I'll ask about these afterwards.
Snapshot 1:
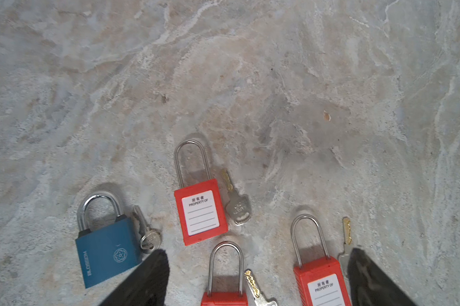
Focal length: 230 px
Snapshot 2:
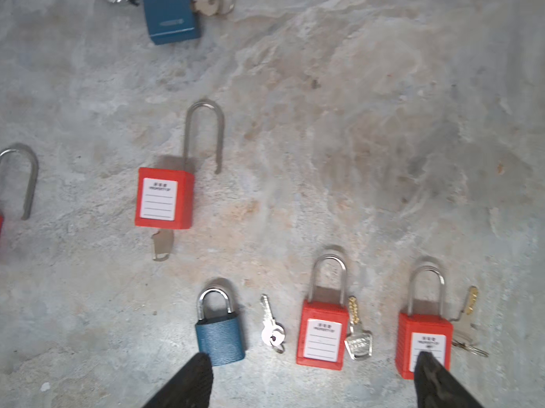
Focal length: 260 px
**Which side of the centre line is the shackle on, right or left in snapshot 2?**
left

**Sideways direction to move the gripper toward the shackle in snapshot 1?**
right

